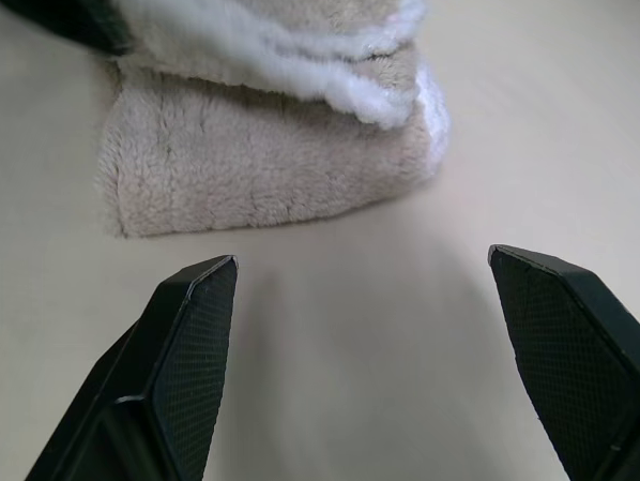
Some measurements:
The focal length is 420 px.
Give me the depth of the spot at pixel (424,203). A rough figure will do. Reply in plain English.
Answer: That's 15cm.
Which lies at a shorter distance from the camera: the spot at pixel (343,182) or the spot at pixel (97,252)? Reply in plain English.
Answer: The spot at pixel (97,252) is closest.
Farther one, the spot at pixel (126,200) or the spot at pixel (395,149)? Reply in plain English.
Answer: The more distant is the spot at pixel (395,149).
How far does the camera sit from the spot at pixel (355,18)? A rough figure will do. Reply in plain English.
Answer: It's 11cm away.
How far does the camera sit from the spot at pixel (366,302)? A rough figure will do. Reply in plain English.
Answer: Looks like 13cm.
